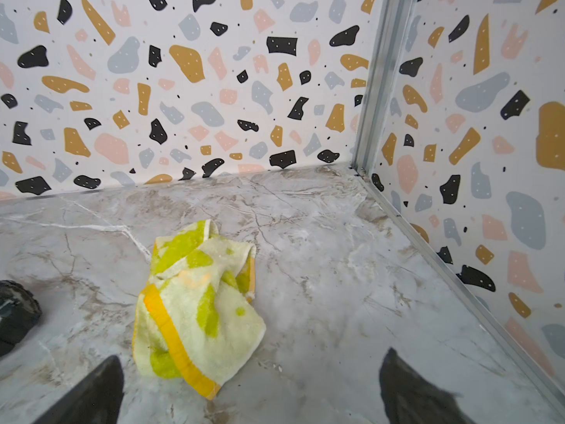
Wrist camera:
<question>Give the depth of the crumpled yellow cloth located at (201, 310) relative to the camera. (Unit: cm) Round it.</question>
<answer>It's about 22 centimetres away.</answer>
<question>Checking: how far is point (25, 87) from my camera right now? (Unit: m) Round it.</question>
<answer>Roughly 0.38 metres from the viewpoint.</answer>
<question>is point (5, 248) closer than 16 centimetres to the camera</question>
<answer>no</answer>
